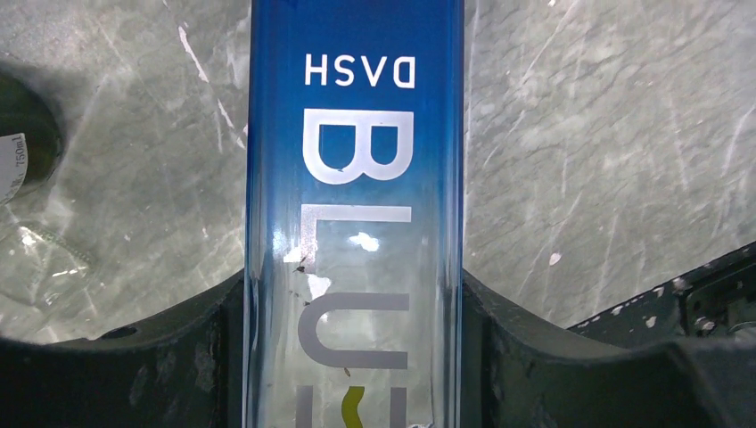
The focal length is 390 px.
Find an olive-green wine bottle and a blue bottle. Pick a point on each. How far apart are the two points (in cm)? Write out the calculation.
Olive-green wine bottle: pixel (29, 131), depth ≈ 18.8 cm
Blue bottle: pixel (355, 160), depth ≈ 10.0 cm
Gap across the image ≈ 16.8 cm
Depth gap = 18.8 - 10.0 = 8.8 cm
Distance = sqrt(gap across the image^2 + depth gap^2) = sqrt(16.8^2 + 8.8^2) = 19.0 cm
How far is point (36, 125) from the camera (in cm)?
19.5
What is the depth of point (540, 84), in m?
0.25
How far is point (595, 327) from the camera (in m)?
0.33
